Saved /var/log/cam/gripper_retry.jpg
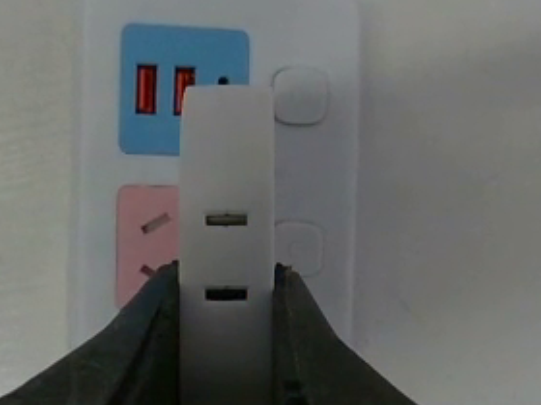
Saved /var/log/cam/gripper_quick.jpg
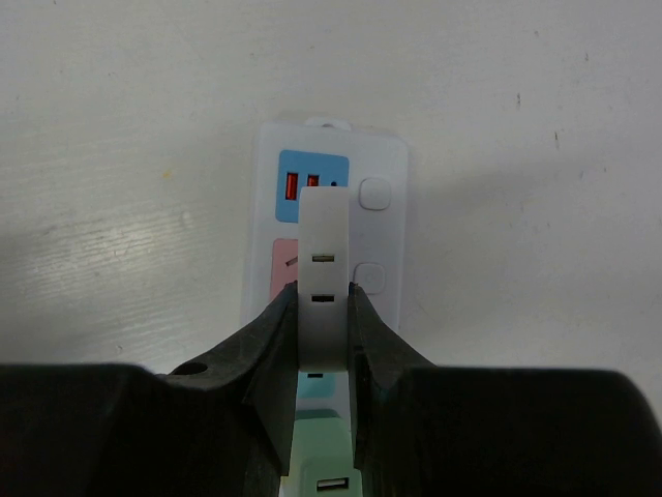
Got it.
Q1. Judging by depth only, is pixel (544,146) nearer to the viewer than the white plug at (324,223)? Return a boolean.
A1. false

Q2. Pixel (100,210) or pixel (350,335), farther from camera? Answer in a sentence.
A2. Of pixel (100,210) and pixel (350,335), the camera is farther from pixel (100,210).

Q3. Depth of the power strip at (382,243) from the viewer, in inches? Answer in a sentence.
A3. The power strip at (382,243) appears at a camera distance of 7.9 inches.

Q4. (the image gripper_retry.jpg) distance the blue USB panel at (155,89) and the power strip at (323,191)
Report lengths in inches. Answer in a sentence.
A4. The actual distance between the blue USB panel at (155,89) and the power strip at (323,191) is close to 2.1 inches.

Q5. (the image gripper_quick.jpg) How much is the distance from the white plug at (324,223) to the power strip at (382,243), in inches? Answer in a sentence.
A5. The distance from the white plug at (324,223) to the power strip at (382,243) is 2.9 inches.

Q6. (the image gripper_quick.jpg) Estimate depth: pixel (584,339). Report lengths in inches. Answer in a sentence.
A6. The camera sees pixel (584,339) at a depth of 10.5 inches.

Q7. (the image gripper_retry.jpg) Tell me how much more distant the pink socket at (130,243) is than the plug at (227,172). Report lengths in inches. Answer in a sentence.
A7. Measured from the camera, the pink socket at (130,243) sits behind the plug at (227,172) by 2.6 inches.

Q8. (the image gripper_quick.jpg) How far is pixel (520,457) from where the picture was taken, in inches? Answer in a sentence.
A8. Pixel (520,457) is at a depth of 1.2 inches.

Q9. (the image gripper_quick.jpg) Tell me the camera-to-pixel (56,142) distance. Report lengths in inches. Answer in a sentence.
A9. Pixel (56,142) has a depth from the camera of 7.6 inches.

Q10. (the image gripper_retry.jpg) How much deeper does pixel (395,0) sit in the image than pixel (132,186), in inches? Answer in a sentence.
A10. Taking pixel (132,186) as the reference, pixel (395,0) is farther away by 1.9 inches.

